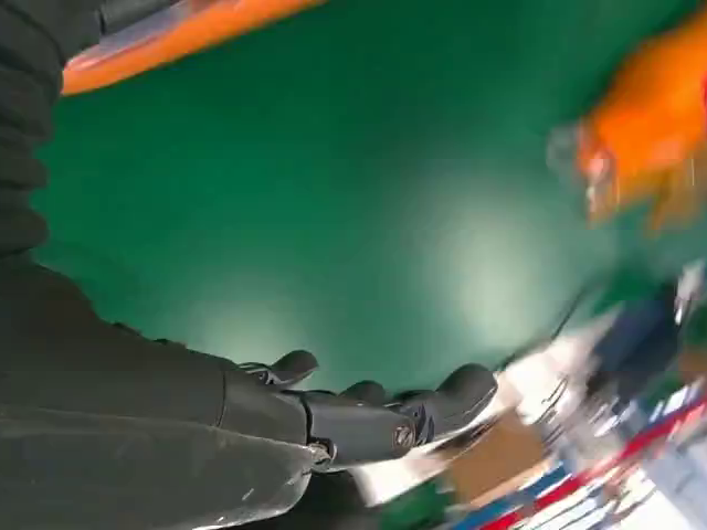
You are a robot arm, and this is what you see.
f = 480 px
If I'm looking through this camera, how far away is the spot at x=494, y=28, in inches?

The camera is 10.7 in from the spot at x=494, y=28.

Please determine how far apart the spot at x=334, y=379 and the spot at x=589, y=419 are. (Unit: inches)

It's about 27.8 in.

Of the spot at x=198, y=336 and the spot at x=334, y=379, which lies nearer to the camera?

That would be the spot at x=198, y=336.

